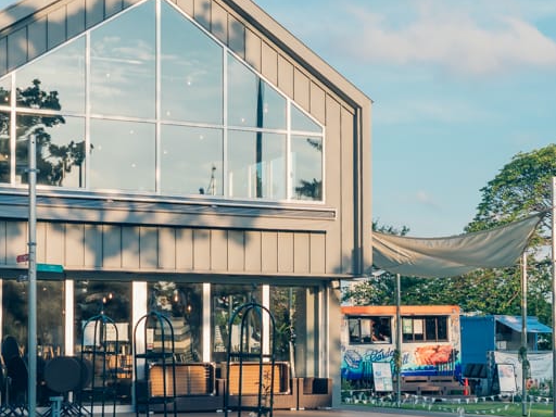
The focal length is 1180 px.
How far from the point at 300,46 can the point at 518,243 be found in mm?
5559

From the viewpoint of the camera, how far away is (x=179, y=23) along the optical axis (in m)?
21.7

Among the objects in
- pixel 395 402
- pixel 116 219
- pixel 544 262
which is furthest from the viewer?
pixel 544 262

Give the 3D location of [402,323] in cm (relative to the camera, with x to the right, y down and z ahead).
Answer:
(391, 360, 3704)

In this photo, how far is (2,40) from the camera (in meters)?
20.3

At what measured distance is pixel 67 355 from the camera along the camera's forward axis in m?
20.4

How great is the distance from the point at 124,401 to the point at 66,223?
350 centimetres

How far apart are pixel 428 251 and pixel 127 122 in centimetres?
659

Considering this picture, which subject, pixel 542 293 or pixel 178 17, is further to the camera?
pixel 542 293

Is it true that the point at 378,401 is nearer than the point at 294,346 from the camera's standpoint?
No

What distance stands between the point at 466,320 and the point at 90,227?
20416 mm

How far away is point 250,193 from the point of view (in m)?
21.8

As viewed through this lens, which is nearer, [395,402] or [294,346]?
[294,346]

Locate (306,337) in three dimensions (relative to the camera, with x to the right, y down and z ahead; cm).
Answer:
(56, 251, 2306)

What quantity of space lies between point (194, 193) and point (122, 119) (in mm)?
1822

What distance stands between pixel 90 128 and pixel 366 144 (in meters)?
5.35

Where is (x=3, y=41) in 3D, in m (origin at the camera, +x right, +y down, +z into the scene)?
(-4.59, -2.80, 20.26)

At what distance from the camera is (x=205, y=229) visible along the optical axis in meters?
21.4

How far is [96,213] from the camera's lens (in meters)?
20.4

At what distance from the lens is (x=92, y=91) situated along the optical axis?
2085 cm

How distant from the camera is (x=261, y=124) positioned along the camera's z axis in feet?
72.7

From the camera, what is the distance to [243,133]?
72.0 feet

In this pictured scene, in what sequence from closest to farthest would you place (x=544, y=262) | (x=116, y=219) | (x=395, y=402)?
(x=116, y=219), (x=395, y=402), (x=544, y=262)
